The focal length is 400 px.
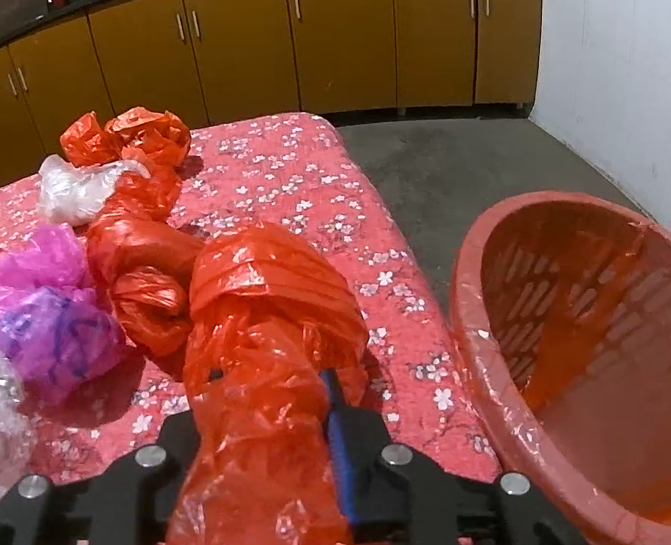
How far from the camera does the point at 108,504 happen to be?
5.4cm

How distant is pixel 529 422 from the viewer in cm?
13.4

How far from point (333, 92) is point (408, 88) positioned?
318 millimetres

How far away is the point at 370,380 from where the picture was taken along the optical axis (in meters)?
0.16

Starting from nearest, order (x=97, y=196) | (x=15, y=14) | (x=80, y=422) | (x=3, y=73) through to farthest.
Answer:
(x=80, y=422)
(x=97, y=196)
(x=3, y=73)
(x=15, y=14)

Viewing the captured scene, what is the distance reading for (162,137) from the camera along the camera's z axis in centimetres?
28.4

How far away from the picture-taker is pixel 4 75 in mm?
1018

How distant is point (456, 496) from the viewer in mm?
67

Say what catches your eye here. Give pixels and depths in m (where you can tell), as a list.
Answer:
- red basket [619, 380]
- small clear bag [77, 187]
- red plastic bag [270, 380]: 0.091 m
- table [296, 174]: 0.296 m

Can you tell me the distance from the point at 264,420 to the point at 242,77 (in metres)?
1.52

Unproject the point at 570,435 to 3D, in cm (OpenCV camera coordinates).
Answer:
(24.9, 16.2, 33.3)

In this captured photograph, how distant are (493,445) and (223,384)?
113 millimetres

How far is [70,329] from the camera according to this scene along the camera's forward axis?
5.24 inches

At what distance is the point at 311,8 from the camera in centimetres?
121.5

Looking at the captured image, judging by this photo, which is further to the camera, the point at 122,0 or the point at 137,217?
the point at 122,0

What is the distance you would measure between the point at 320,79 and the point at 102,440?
4.972 feet

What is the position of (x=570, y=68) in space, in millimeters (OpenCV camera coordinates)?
(1014, -841, 1286)

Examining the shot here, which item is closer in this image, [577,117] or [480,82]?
[577,117]
